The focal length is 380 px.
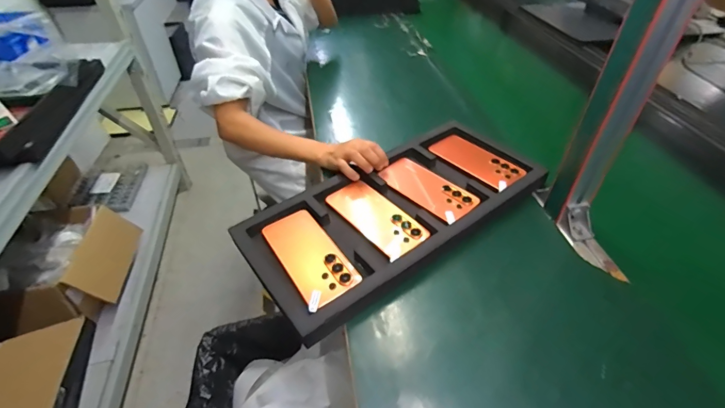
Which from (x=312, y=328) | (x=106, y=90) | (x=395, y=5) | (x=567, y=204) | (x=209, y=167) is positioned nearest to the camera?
(x=312, y=328)

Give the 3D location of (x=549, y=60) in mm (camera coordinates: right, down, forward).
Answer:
(1167, -892, 2304)

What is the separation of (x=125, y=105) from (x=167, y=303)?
143.2 cm

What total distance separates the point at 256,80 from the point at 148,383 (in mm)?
996

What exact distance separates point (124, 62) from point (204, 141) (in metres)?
0.811

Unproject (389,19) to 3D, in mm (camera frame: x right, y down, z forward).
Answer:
(97, -653, 1331)

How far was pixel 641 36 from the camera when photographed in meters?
0.397

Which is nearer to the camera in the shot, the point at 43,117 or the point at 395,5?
the point at 43,117

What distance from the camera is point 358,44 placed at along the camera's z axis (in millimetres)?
1224

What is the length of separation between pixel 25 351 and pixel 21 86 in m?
0.591

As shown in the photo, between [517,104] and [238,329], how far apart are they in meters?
2.591

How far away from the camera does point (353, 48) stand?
1.213m

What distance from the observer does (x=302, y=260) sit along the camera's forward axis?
532 millimetres

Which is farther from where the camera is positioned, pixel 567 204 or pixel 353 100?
pixel 353 100

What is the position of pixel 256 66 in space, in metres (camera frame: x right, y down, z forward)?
(-0.213, -0.277, 0.766)

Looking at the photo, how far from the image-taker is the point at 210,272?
53.47 inches

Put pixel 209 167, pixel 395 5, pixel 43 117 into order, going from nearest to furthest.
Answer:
pixel 43 117
pixel 395 5
pixel 209 167

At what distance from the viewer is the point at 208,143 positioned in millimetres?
2107

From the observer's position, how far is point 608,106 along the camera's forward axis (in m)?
0.452

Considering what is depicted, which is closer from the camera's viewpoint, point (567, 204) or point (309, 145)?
point (567, 204)

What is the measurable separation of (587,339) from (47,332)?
1.068 meters

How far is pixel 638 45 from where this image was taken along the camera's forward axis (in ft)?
1.316

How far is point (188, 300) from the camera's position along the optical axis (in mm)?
1340
